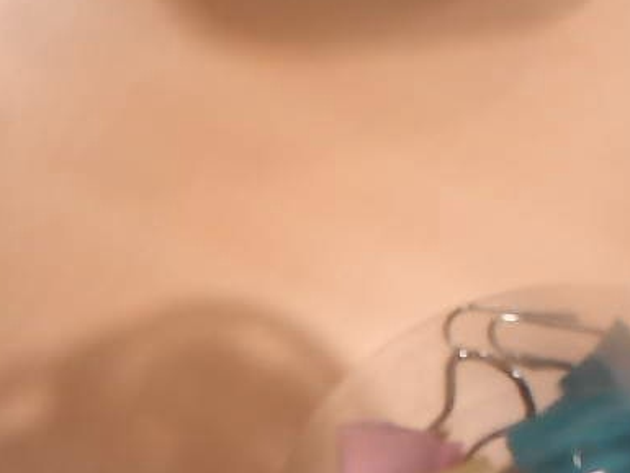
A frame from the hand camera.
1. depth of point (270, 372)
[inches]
It's roughly 8.3 inches from the lens.
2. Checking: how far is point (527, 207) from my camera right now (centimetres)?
That's 23.3 centimetres.
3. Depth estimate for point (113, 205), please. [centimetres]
Its depth is about 20.7 centimetres.
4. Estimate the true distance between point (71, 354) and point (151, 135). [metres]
About 0.064 metres.
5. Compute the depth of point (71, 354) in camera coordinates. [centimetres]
Somewhere near 20.0 centimetres.
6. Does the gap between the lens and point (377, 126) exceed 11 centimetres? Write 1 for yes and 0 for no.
1
